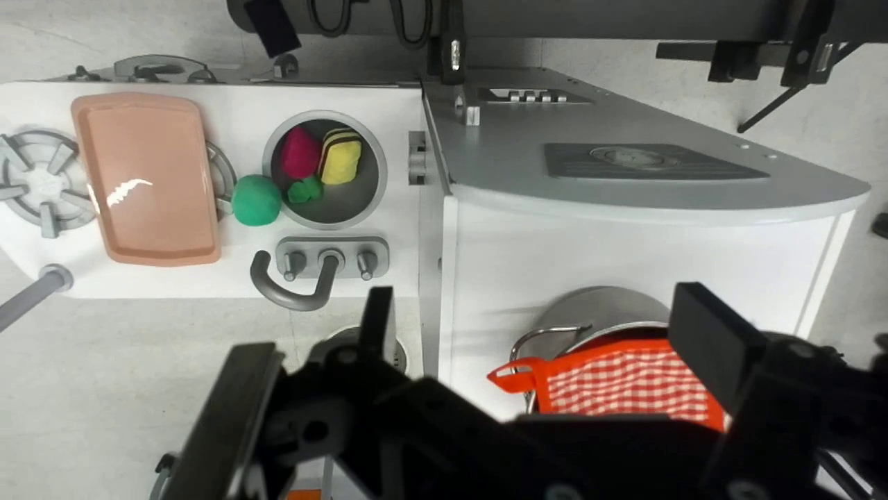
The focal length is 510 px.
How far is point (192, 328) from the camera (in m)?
1.305
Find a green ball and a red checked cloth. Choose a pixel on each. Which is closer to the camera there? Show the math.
Green ball: at (257, 195), depth: about 64.6 cm
Red checked cloth: at (624, 377), depth: about 29.0 cm
Comparison: 29.0 < 64.6
Closer to the camera: red checked cloth
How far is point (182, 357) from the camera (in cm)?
133.6
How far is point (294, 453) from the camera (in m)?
0.099
